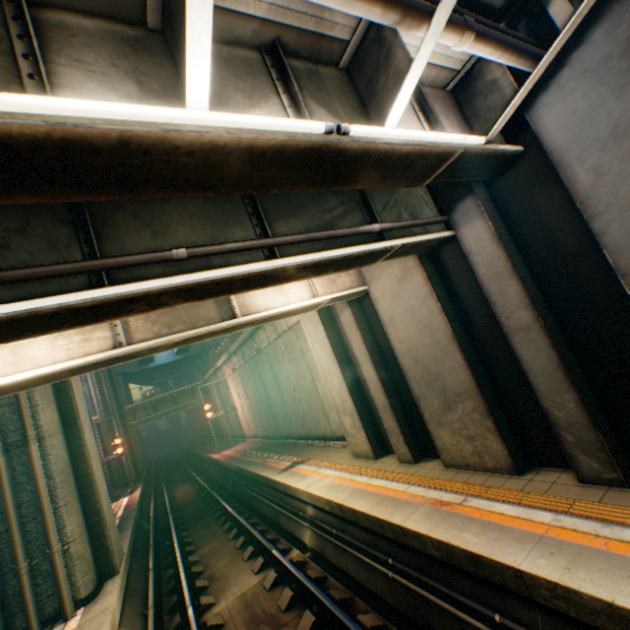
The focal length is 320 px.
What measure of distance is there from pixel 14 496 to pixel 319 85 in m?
9.60

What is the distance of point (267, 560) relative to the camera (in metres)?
8.00

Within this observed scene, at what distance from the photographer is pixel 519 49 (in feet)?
10.9

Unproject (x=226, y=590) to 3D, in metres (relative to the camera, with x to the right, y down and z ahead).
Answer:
(-2.12, 6.63, 7.59)

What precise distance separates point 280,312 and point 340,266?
1.92m

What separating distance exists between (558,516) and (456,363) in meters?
2.48

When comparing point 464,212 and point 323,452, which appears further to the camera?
point 323,452

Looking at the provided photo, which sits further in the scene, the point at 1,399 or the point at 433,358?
the point at 1,399

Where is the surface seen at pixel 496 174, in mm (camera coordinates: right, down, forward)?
(2761, -2133, 4789)

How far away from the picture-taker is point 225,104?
251 centimetres

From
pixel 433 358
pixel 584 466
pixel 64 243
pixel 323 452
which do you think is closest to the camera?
pixel 64 243

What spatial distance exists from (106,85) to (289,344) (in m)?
11.7

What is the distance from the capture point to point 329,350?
932 centimetres

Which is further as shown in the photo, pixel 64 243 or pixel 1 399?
pixel 1 399

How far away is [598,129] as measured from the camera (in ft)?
11.5

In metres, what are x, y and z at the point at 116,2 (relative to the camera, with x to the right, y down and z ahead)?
(-1.39, -2.20, 2.21)

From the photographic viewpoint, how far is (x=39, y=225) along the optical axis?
2.91 m

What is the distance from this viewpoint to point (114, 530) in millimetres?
8594

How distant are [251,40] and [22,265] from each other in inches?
111

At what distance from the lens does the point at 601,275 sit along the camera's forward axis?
13.3 ft

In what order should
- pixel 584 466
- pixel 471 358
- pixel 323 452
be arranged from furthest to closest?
1. pixel 323 452
2. pixel 471 358
3. pixel 584 466

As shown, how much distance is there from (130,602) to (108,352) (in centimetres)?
702

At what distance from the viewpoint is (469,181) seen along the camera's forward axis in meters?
4.75
